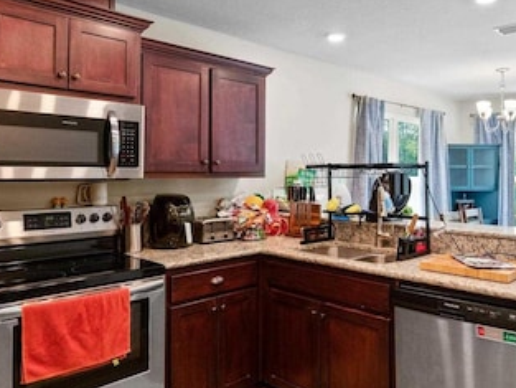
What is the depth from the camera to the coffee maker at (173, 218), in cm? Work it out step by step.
Opposite edges: (170, 193), (170, 248)
Real span across the line of sight ≈ 33.5 cm
Span in pixels = 248 - 193 = 55 px
Focal length ≈ 480 px
Depth = focal length · real span / span in pixels = 480 · 33.5 / 55 = 292.4 cm
